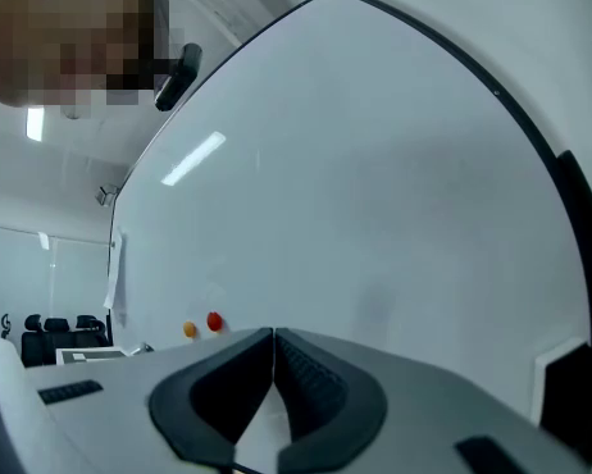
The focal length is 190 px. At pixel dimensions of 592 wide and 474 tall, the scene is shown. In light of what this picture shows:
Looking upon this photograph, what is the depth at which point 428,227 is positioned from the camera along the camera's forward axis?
0.528 ft

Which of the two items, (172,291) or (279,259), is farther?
(172,291)

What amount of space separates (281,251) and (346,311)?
0.099 m

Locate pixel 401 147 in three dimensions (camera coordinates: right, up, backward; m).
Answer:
(0.110, 0.090, -0.180)

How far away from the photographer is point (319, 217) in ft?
0.694

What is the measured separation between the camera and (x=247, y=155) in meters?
0.281

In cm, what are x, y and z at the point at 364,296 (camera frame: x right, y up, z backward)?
(6.6, -5.6, -17.9)

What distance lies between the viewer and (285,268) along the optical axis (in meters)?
0.222

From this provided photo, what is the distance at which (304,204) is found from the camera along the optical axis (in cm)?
22.3

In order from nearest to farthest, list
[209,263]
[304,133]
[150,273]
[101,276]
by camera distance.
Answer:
[304,133]
[209,263]
[150,273]
[101,276]

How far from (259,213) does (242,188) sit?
5.5cm

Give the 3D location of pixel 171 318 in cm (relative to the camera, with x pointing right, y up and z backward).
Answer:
(-24.7, -16.6, -32.3)

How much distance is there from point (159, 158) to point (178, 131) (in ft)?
0.364

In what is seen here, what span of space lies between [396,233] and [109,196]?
3.802m

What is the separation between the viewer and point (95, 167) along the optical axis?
2.107 metres

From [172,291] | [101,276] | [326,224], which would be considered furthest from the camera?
[101,276]

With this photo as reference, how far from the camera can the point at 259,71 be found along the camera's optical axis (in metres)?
0.311

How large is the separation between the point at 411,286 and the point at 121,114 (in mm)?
3227

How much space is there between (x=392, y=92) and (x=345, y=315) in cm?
25.5

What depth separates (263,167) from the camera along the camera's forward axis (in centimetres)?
26.2

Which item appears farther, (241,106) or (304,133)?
(241,106)

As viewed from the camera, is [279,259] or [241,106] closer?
[279,259]

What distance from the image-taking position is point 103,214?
2.328 metres
